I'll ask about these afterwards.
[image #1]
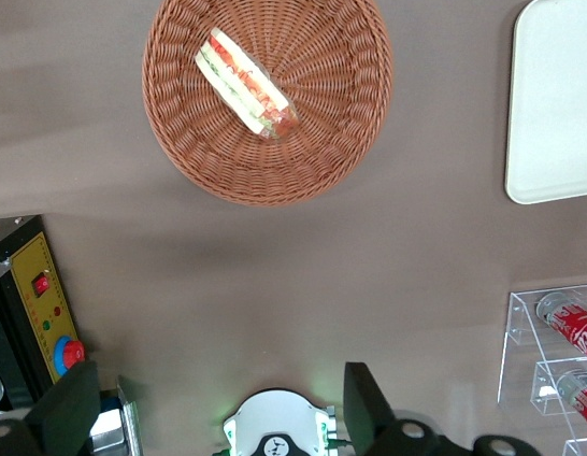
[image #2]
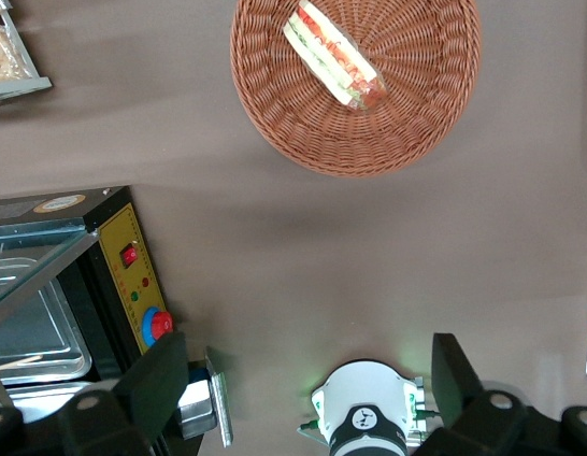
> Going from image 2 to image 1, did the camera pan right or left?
Right.
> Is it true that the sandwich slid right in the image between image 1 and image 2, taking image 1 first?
Yes.
